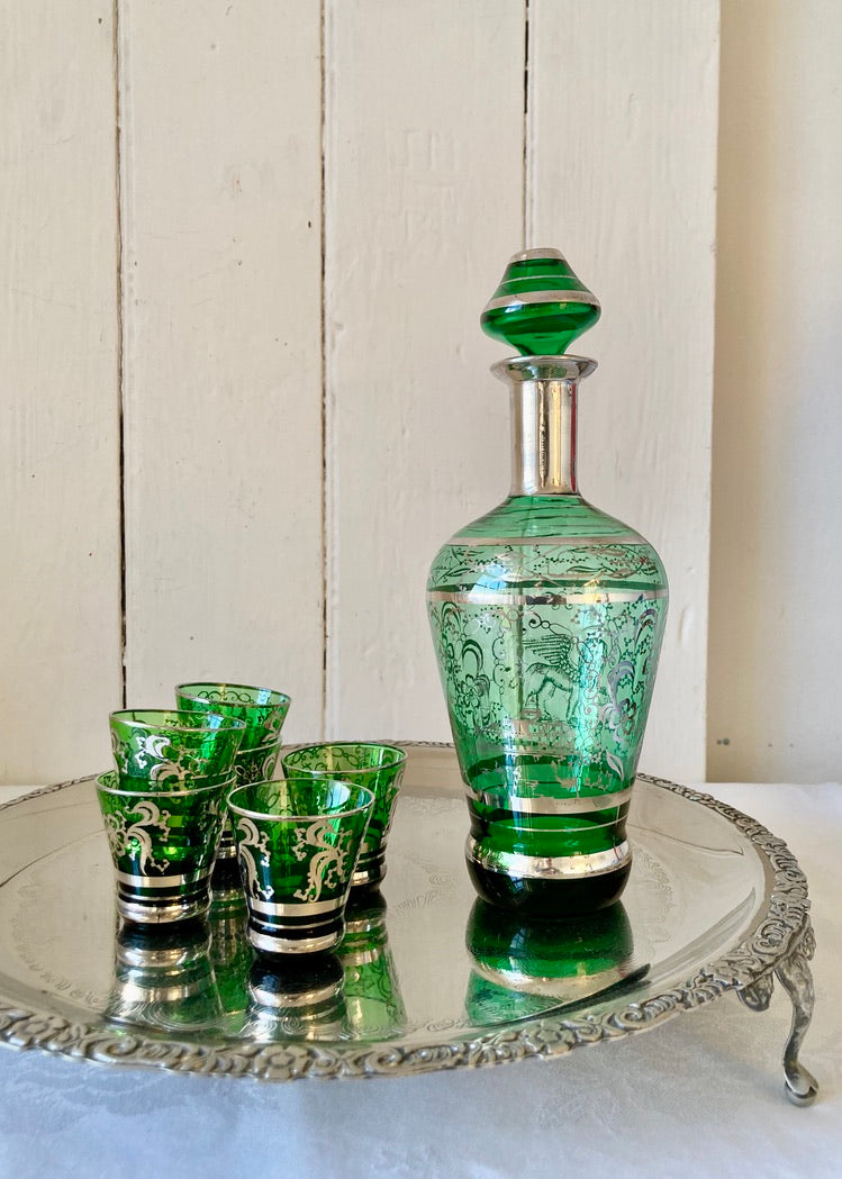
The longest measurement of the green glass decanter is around 9.9 inches.
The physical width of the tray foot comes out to 0.8 inches.
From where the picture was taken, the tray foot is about 17.7 inches away.
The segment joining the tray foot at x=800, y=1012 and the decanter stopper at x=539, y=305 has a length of 10.6 inches.
